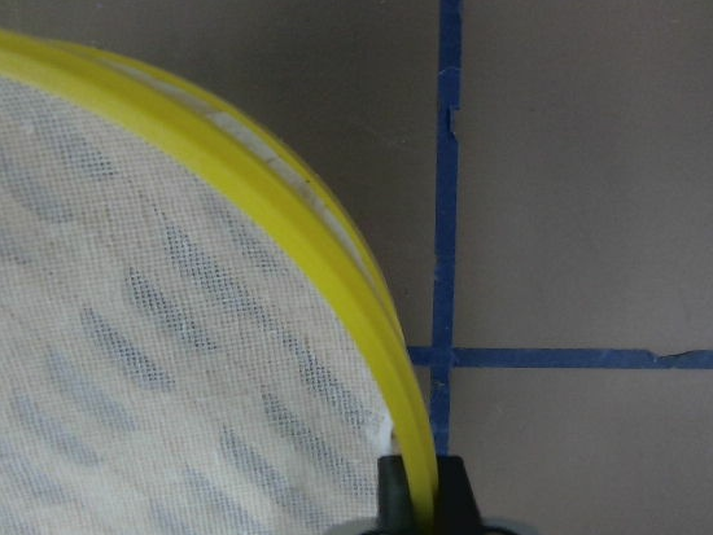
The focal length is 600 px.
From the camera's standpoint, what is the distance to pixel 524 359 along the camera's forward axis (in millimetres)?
296

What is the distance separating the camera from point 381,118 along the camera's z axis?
10.92 inches

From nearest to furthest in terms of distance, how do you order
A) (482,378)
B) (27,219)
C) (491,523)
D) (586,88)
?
(491,523) < (27,219) < (586,88) < (482,378)

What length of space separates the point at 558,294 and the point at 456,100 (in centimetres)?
10.5

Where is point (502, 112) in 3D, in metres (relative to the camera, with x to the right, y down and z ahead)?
(0.067, -0.071, 0.276)

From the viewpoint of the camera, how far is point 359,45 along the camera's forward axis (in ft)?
0.89

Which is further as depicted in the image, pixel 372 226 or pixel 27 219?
pixel 372 226

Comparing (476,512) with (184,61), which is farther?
(184,61)

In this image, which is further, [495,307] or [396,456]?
[495,307]

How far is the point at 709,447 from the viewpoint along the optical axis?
303mm

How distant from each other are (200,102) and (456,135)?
170mm

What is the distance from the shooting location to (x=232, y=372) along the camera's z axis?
0.16m

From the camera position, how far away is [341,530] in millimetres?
124

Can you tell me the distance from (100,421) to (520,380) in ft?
0.66

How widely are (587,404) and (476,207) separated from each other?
11.6cm

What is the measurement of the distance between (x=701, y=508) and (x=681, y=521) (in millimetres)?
13

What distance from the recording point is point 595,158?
279 millimetres

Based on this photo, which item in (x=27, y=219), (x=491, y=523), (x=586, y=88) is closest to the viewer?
(x=491, y=523)

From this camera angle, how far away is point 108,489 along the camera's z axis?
0.560 feet

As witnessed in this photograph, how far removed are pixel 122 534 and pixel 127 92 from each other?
0.13 metres

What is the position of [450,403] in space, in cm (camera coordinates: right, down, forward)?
(4.7, 6.8, 30.1)

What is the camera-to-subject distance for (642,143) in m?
0.28

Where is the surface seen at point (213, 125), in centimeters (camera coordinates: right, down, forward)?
(-2.8, -2.7, 11.8)
